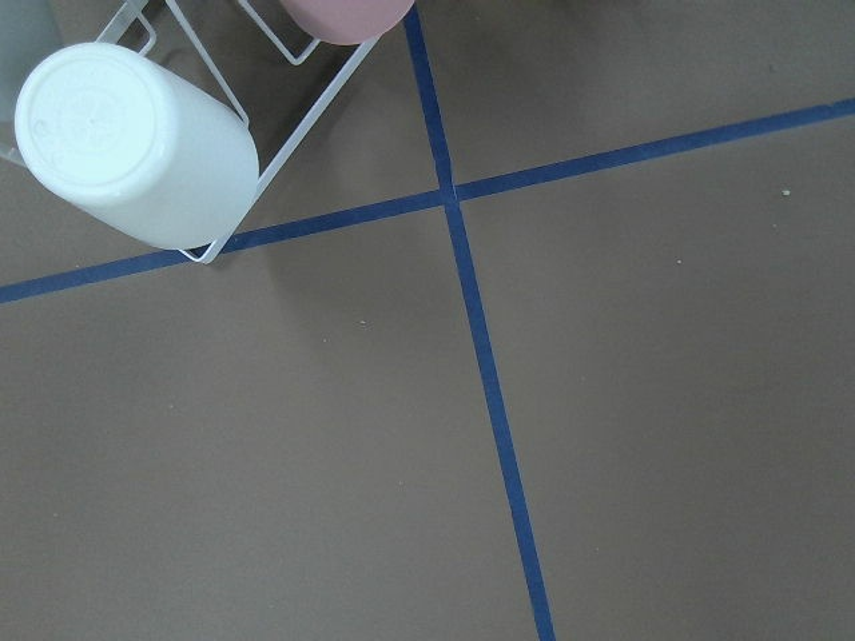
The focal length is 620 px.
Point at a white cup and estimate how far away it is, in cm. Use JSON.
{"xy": [116, 134], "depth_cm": 22.0}
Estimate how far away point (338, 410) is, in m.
0.38
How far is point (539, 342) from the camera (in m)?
0.38
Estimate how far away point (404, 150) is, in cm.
37.8
